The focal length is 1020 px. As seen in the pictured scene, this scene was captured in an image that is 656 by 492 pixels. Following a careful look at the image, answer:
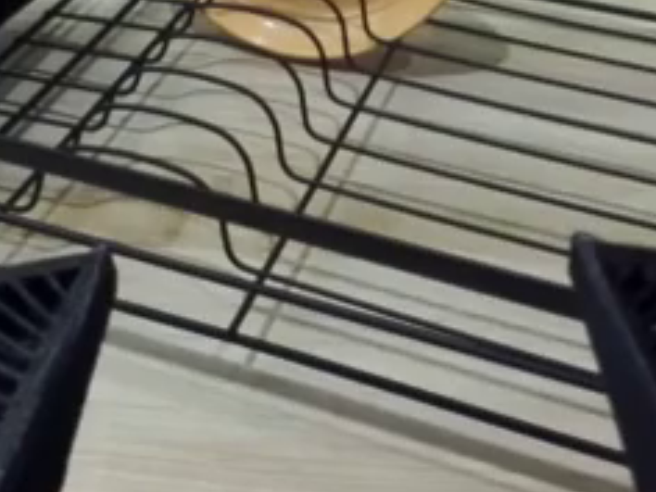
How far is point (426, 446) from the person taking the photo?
340 millimetres

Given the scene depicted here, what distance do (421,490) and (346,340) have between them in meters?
0.06

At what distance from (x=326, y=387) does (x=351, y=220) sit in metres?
0.08

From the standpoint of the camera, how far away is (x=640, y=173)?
0.44 meters

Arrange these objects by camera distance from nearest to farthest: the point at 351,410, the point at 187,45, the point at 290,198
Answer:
the point at 351,410 → the point at 290,198 → the point at 187,45

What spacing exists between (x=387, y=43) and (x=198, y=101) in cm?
9.3

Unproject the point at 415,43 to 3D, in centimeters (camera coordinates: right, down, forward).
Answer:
(4.4, -10.3, 50.9)

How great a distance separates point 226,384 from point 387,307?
6.7 cm

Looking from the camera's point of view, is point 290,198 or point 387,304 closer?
point 387,304

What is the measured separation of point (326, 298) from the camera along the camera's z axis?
0.38 meters

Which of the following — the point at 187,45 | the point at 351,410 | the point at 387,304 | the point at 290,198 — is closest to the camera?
the point at 351,410

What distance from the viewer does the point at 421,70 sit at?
1.610 ft

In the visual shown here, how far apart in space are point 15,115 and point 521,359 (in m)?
0.25

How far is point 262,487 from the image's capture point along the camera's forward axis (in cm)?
33.0

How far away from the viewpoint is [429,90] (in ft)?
1.57

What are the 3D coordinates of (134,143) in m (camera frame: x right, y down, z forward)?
(-0.086, -0.046, 0.449)

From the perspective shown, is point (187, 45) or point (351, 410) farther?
point (187, 45)

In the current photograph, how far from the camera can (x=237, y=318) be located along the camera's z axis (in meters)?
0.35

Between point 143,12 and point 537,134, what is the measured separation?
8.55 inches

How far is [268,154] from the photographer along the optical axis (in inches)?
17.45

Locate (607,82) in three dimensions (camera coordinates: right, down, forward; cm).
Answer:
(13.5, -8.0, 48.7)

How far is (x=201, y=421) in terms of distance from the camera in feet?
1.14
